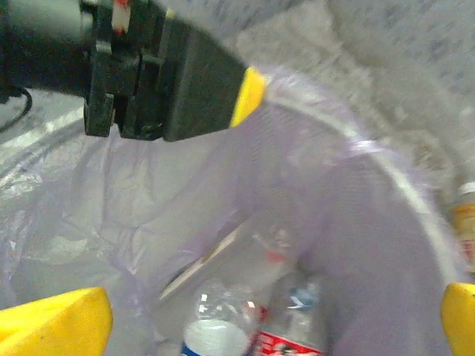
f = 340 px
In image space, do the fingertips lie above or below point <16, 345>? Above.
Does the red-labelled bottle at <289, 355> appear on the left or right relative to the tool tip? Right.
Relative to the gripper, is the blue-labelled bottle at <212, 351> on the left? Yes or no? Yes.
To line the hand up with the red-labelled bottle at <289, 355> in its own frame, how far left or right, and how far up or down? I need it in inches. Right 0.5in and down 7.6in.
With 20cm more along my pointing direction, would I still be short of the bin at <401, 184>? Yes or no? No.
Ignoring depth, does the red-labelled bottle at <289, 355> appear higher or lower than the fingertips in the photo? Lower.
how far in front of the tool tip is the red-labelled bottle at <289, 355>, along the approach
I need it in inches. Roughly 4.9in.
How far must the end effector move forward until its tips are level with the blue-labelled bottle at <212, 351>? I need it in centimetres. Roughly 11.1cm.
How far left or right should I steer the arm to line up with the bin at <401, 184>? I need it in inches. Right 2.7in.
